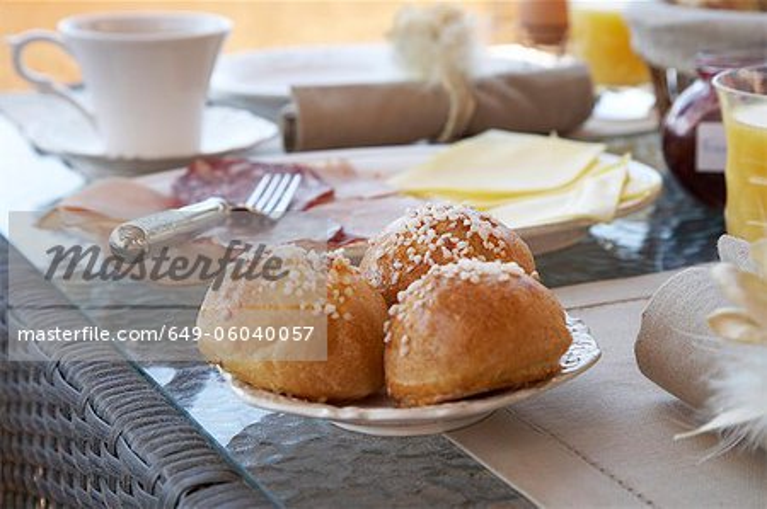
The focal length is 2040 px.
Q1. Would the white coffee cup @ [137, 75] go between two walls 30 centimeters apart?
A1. Yes

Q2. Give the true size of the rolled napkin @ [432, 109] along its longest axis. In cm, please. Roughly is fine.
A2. ~19 centimeters

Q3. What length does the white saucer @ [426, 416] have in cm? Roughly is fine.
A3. ~14 centimeters

